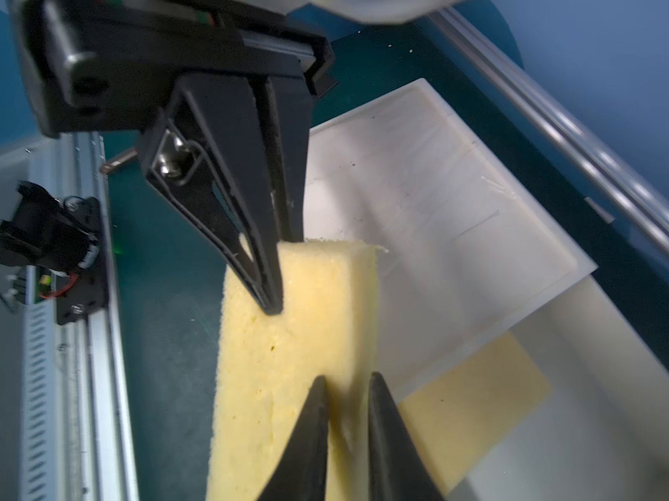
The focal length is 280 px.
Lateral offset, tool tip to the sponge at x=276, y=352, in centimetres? I'd say 3.1 cm to the left.
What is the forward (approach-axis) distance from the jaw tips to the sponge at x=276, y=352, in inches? Looks like 1.2 in.
